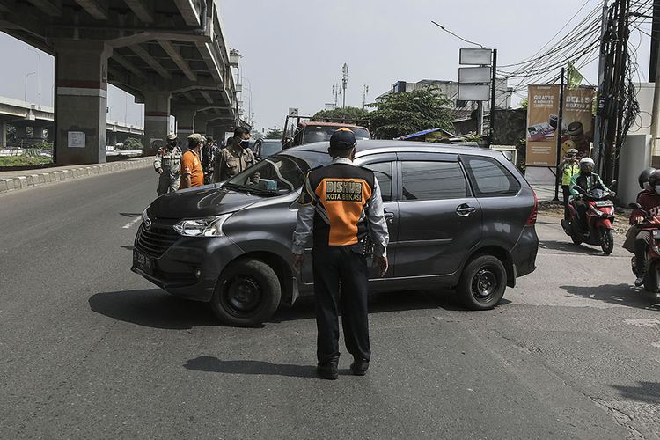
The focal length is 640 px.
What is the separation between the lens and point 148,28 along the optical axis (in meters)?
30.5

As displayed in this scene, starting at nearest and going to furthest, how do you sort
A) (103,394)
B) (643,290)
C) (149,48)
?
1. (103,394)
2. (643,290)
3. (149,48)

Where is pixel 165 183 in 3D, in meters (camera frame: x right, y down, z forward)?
(-2.98, -0.66, 11.62)

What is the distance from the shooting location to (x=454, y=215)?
644cm

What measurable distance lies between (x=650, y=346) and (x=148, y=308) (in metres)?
4.63

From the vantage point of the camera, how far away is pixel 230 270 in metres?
5.53

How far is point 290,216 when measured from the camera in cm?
571

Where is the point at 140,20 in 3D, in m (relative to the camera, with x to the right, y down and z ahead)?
(-8.98, -9.44, 30.31)

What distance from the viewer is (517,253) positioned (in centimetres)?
684

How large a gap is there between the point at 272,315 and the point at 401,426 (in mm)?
2260

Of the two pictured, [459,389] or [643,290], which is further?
[643,290]

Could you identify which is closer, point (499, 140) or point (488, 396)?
point (488, 396)

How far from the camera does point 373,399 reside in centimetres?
414

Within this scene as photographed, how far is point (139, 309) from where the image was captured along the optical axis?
6.03m

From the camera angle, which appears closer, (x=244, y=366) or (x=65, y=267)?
(x=244, y=366)

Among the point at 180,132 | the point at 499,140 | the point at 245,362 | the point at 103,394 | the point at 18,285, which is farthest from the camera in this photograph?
the point at 180,132

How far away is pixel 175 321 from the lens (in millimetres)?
5699

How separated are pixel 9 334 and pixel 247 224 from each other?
2.07 metres

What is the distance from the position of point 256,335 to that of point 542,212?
46.5ft

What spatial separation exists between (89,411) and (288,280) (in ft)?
7.63

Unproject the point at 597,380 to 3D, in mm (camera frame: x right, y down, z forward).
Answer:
(1981, 1191, 4746)

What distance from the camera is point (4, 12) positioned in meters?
28.0

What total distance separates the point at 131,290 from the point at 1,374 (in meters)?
2.57
